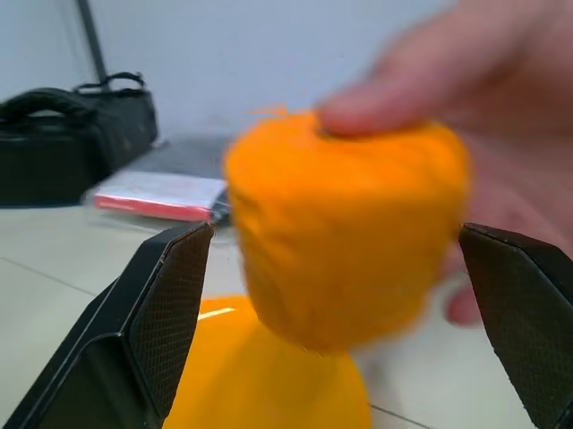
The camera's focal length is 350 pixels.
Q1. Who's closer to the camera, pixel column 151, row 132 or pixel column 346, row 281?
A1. Looks like pixel column 346, row 281.

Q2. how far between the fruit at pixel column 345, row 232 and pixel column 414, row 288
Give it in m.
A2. 0.032 meters

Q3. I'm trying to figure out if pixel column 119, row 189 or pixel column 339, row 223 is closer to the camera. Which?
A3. The nearer one is pixel column 339, row 223.

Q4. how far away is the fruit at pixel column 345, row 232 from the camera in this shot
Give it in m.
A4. It's 0.079 meters away.

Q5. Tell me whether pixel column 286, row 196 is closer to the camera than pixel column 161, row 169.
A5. Yes.

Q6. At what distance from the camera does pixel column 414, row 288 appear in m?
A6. It's about 0.096 meters away.

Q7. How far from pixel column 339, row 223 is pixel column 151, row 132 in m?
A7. Around 0.731 meters, point to point.

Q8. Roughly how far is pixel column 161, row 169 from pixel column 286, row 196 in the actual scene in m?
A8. 0.457 meters or so.

